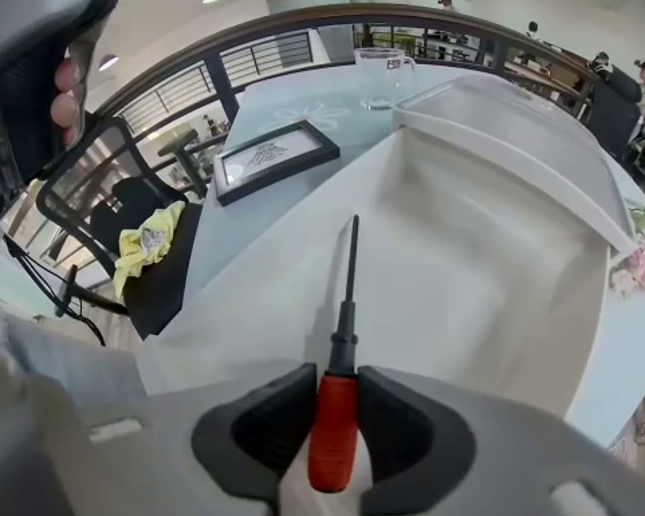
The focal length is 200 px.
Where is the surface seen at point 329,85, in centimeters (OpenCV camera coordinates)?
(1.2, -44.1, 43.2)

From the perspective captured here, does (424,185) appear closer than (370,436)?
No

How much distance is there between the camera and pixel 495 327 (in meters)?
0.106

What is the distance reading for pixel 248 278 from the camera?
117mm

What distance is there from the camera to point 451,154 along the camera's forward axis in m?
0.117

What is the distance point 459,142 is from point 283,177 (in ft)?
0.612

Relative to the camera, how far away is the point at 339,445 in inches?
3.43

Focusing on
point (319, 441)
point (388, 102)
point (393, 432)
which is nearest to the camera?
point (393, 432)

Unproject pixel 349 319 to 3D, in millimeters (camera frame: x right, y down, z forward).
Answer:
(16, 37, 117)

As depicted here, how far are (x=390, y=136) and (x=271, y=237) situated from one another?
109 millimetres

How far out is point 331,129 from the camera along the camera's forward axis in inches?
11.31

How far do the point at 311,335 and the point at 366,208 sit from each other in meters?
0.108

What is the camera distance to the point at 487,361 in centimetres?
9.7

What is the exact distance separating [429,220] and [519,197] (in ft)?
0.232

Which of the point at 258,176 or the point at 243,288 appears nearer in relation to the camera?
the point at 243,288

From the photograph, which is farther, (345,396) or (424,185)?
(424,185)

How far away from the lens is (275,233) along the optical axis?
0.368 ft

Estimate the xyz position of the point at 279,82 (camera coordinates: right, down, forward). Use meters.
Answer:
(-0.142, -0.558, 0.531)

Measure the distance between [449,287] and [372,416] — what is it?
0.099 m

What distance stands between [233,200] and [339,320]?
0.192 meters

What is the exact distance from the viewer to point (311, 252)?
14.7 cm

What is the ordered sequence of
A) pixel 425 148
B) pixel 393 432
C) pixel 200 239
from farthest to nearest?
pixel 200 239 → pixel 425 148 → pixel 393 432

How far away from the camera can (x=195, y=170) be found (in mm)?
639
